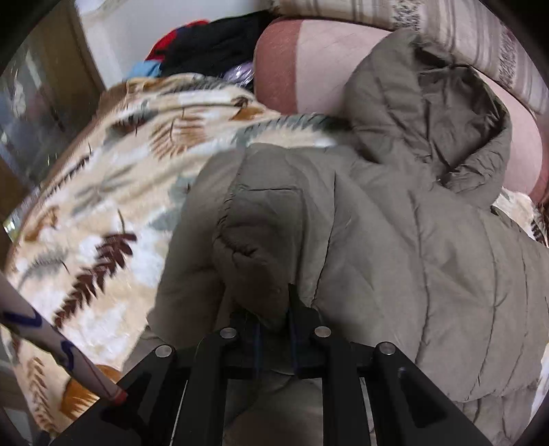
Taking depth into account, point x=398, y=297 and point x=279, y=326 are 85 millimetres apart.
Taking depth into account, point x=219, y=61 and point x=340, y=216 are 460 millimetres apart.
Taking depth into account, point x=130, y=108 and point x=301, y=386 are 586 millimetres apart.
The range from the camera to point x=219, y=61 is 343 millimetres.
